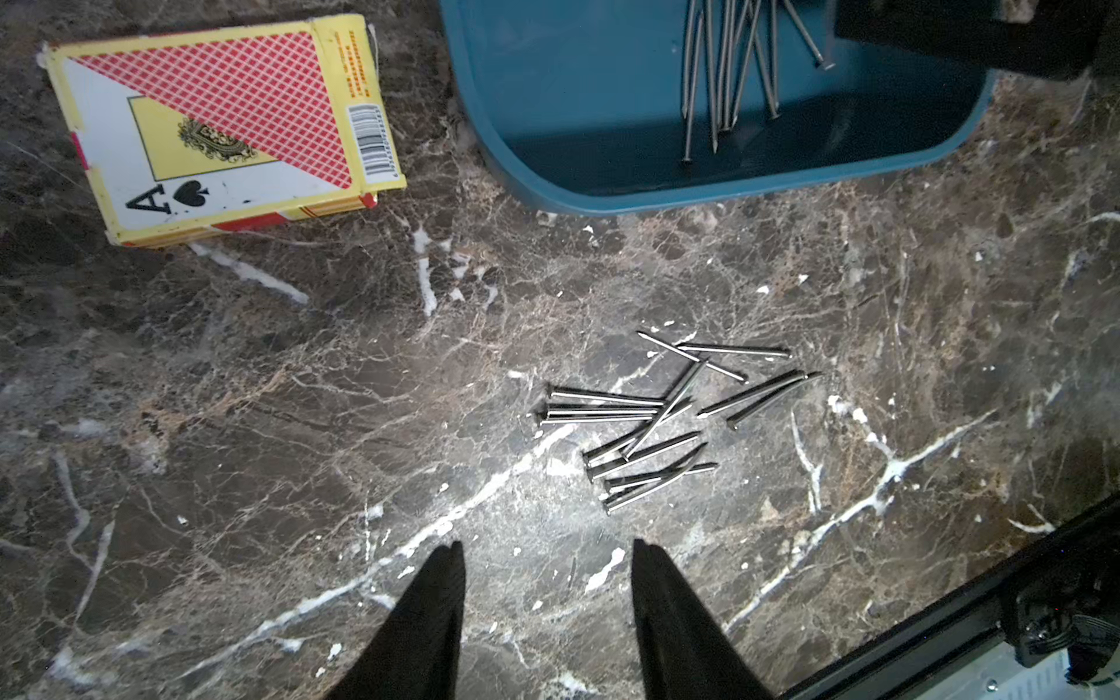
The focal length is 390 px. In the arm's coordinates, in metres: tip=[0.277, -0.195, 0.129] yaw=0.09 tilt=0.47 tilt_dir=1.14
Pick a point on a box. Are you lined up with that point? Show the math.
Box: at (227, 127)
Going straight down, the gripper lands at: (496, 429)
Gap right in the image ~ -0.105 m
Gap up in the image ~ 0.125 m
Image right, in the arm's axes = (cos(yaw), sin(yaw)) = (cos(0.09), sin(0.09)) = (0.996, 0.090)
Image up, in the arm's axes = (-sin(yaw), cos(yaw)) = (-0.090, 0.996)
Move = gap right * image right + gap up * image up = -0.105 * (0.996, 0.090) + 0.125 * (-0.090, 0.996) = (-0.116, 0.115) m
Goal = tip + move = (0.277, -0.195) + (-0.116, 0.115) = (0.161, -0.080) m
Length of the move = sqrt((-0.116)**2 + 0.115**2) = 0.163 m
Lined up (within 0.02 m)? 0.163 >= 0.02, so no
